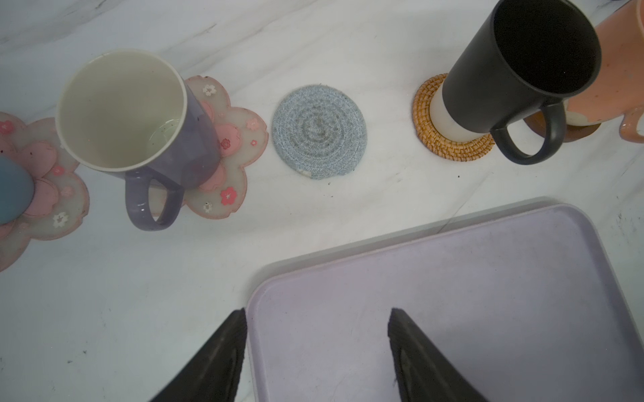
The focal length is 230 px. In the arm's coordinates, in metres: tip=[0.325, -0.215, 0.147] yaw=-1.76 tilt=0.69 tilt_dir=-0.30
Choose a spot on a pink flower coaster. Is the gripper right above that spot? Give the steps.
Pink flower coaster: pixel (215, 200)
Where the gripper would land: (307, 280)
Offset right in the picture ≈ -0.097 m
Offset up in the picture ≈ 0.076 m
Picture right, in the arm's axes = (cos(yaw), sin(yaw)) = (cos(-1.76), sin(-1.76)) = (-0.188, -0.982)
Picture up, in the arm's axes = (-sin(yaw), cos(yaw)) = (0.982, -0.188)
Move = offset right × picture right + offset up × picture up = -0.097 × (-0.188, -0.982) + 0.076 × (0.982, -0.188) = (0.093, 0.081) m
New position = tip + move = (0.325, -0.215) + (0.093, 0.081) = (0.418, -0.134) m
Length of the move = √(0.093² + 0.081²) = 0.123 m
Lined up (within 0.02 m)? 0.123 ≥ 0.02, so no
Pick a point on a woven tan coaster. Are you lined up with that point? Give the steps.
Woven tan coaster: pixel (454, 151)
Where the gripper would land: (307, 280)
Offset right in the picture ≈ 0.169 m
Offset up in the picture ≈ 0.131 m
Picture right, in the arm's axes = (cos(yaw), sin(yaw)) = (cos(-1.76), sin(-1.76)) = (-0.188, -0.982)
Picture up, in the arm's axes = (-sin(yaw), cos(yaw)) = (0.982, -0.188)
Move = offset right × picture right + offset up × picture up = 0.169 × (-0.188, -0.982) + 0.131 × (0.982, -0.188) = (0.097, -0.191) m
New position = tip + move = (0.325, -0.215) + (0.097, -0.191) = (0.422, -0.406) m
Length of the move = √(0.097² + (-0.191)²) = 0.214 m
Lined up (within 0.02 m)? 0.214 ≥ 0.02, so no
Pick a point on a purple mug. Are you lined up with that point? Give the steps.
Purple mug: pixel (135, 127)
Where the gripper would land: (307, 280)
Offset right in the picture ≈ -0.165 m
Offset up in the picture ≈ 0.135 m
Picture right, in the arm's axes = (cos(yaw), sin(yaw)) = (cos(-1.76), sin(-1.76)) = (-0.188, -0.982)
Picture up, in the arm's axes = (-sin(yaw), cos(yaw)) = (0.982, -0.188)
Move = offset right × picture right + offset up × picture up = -0.165 × (-0.188, -0.982) + 0.135 × (0.982, -0.188) = (0.164, 0.137) m
New position = tip + move = (0.325, -0.215) + (0.164, 0.137) = (0.489, -0.078) m
Length of the move = √(0.164² + 0.137²) = 0.214 m
Lined up (within 0.02 m)? 0.214 ≥ 0.02, so no
